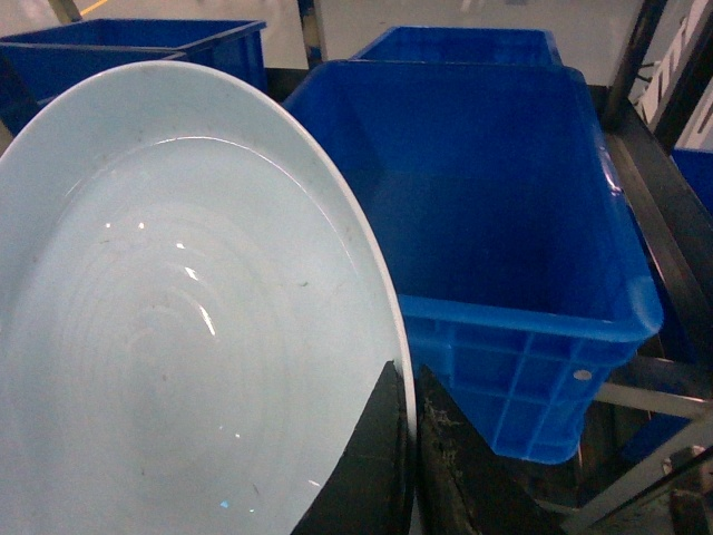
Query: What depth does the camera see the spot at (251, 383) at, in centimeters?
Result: It's about 12.2 cm away.
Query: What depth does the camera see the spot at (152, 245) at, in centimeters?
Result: It's about 13.7 cm away.
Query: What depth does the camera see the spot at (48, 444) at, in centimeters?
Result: It's about 14.4 cm away.
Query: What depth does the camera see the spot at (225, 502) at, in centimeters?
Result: It's about 12.0 cm away.
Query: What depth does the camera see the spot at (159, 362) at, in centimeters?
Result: It's about 13.4 cm away.
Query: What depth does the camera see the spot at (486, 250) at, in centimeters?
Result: It's about 54.9 cm away.
